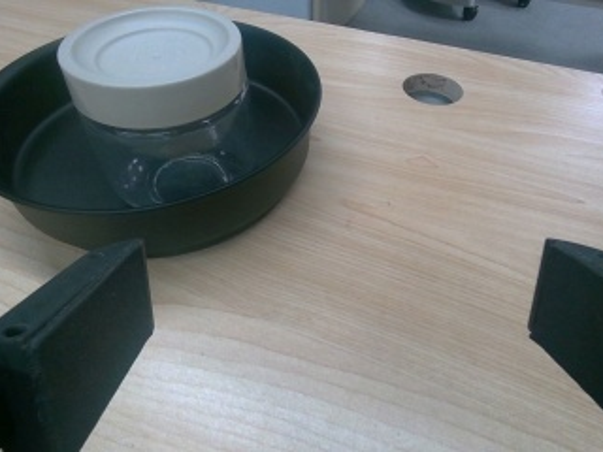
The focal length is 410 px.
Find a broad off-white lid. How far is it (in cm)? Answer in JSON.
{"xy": [151, 61], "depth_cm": 18.3}
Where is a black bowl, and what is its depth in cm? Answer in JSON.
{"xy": [23, 145], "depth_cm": 26.3}
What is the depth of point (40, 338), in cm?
5.7
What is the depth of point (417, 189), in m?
0.26
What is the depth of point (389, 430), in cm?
16.9
